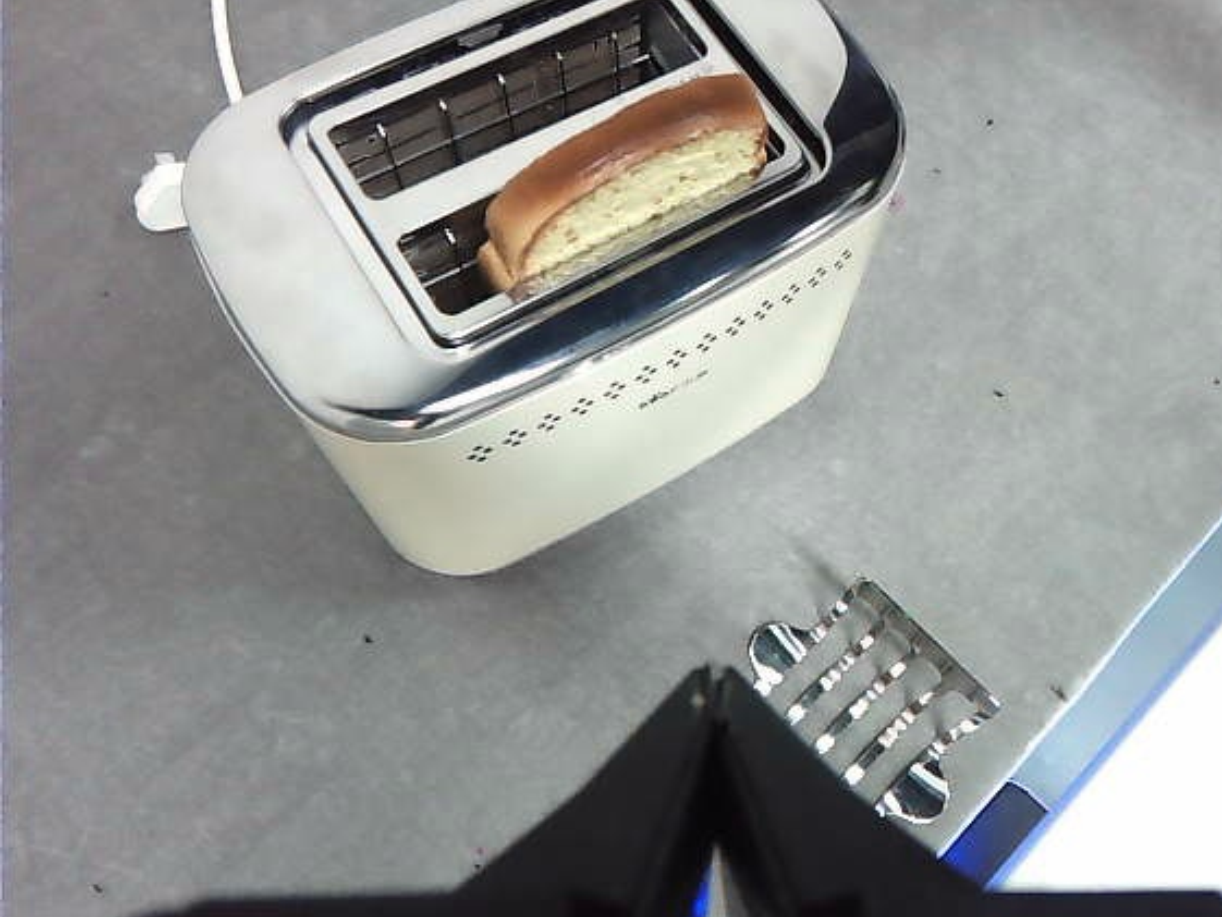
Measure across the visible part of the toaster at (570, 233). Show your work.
Physical span ~ 24.3 cm
Edges: (273, 382), (881, 78)
Apparent span = sqrt((881 - 273)**2 + (382 - 78)**2) = 680 px
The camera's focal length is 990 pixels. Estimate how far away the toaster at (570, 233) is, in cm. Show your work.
Depth = focal length * physical span / apparent span = 990 * 24.3 / 680 = 35.4 cm
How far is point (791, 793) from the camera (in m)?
0.095
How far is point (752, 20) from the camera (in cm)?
38.1
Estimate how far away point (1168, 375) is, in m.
0.548
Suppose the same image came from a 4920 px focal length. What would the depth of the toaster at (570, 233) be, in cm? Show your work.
Depth = focal length * physical span / apparent span = 4920 * 24.3 / 680 = 175.8 cm
